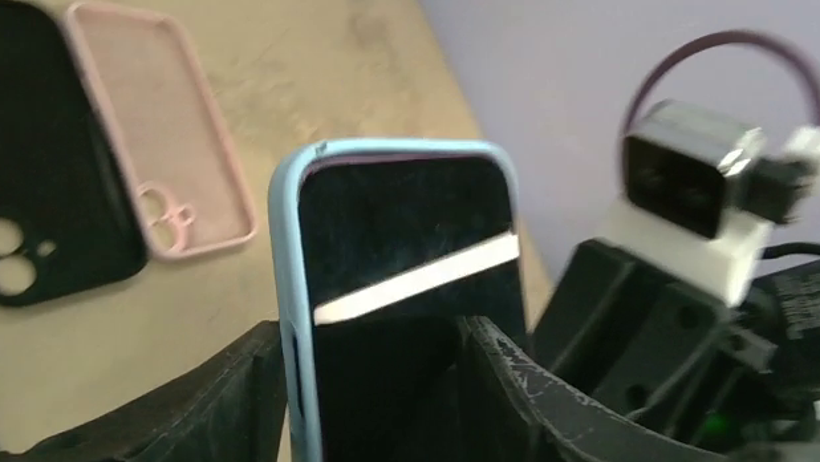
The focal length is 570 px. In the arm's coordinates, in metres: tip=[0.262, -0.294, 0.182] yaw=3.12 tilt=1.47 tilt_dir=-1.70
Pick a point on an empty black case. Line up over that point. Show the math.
Empty black case: at (7, 175)
Where the gripper would land: (375, 330)
Offset right in the picture ≈ -0.069 m
Offset up in the picture ≈ 0.102 m
Picture right, in the arm's axes = (cos(yaw), sin(yaw)) = (cos(3.12), sin(3.12)) = (-1.000, 0.022)
Picture up, in the arm's axes = (-sin(yaw), cos(yaw)) = (-0.022, -1.000)
Move = offset right × picture right + offset up × picture up = -0.069 × (-1.000, 0.022) + 0.102 × (-0.022, -1.000) = (0.067, -0.104) m
Goal = tip + move = (0.262, -0.294) + (0.067, -0.104) = (0.329, -0.398) m
Length of the move = √(0.067² + (-0.104)²) = 0.124 m
Already lined up (within 0.02 m)? 0.124 ≥ 0.02, so no
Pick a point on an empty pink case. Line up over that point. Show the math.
Empty pink case: at (159, 134)
Where the gripper would land: (375, 330)
Offset right in the picture ≈ -0.011 m
Offset up in the picture ≈ 0.169 m
Picture right, in the arm's axes = (cos(yaw), sin(yaw)) = (cos(3.12), sin(3.12)) = (-1.000, 0.022)
Picture up, in the arm's axes = (-sin(yaw), cos(yaw)) = (-0.022, -1.000)
Move = offset right × picture right + offset up × picture up = -0.011 × (-1.000, 0.022) + 0.169 × (-0.022, -1.000) = (0.007, -0.169) m
Goal = tip + move = (0.262, -0.294) + (0.007, -0.169) = (0.269, -0.463) m
Length of the move = √(0.007² + (-0.169)²) = 0.169 m
Already lined up (within 0.02 m)? 0.169 ≥ 0.02, so no
